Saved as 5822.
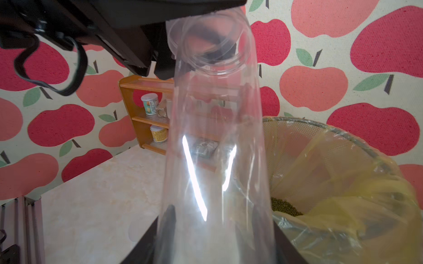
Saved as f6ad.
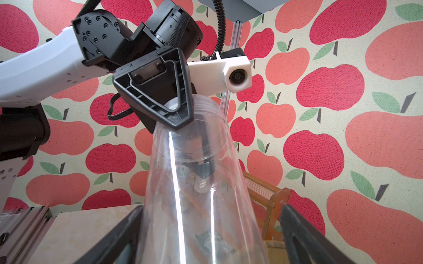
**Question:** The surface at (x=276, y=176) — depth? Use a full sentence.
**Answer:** Relative to the camera, the surface at (x=276, y=176) sits at a depth of 61.1 cm.

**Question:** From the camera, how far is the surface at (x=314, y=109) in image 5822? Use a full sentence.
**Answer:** The camera depth at the surface at (x=314, y=109) in image 5822 is 51.2 cm.

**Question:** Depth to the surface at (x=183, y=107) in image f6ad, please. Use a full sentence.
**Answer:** The surface at (x=183, y=107) in image f6ad appears at a camera distance of 10.3 cm.

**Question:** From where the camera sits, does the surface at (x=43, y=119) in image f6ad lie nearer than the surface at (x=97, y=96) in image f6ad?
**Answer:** Yep

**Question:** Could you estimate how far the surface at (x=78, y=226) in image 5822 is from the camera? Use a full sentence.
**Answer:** The distance between the camera and the surface at (x=78, y=226) in image 5822 comes out to 46.4 cm.

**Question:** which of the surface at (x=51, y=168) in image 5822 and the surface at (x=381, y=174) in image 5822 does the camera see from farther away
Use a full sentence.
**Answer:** Between the surface at (x=51, y=168) in image 5822 and the surface at (x=381, y=174) in image 5822, the object deeper in the scene is the surface at (x=51, y=168) in image 5822.

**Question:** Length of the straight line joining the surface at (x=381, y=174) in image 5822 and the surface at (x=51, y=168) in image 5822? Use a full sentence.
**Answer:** Taking depth into account, the surface at (x=381, y=174) in image 5822 and the surface at (x=51, y=168) in image 5822 are 98.5 cm apart.

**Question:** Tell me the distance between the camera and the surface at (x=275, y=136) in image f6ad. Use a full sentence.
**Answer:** The z-distance from the camera to the surface at (x=275, y=136) in image f6ad is 63.7 cm.

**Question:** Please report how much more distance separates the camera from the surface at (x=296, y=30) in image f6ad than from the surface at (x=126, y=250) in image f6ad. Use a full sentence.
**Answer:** The depth offset of the surface at (x=296, y=30) in image f6ad relative to the surface at (x=126, y=250) in image f6ad is 53.2 cm.

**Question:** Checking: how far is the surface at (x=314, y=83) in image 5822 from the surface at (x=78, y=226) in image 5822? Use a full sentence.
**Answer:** The surface at (x=314, y=83) in image 5822 and the surface at (x=78, y=226) in image 5822 are 83.5 cm apart.

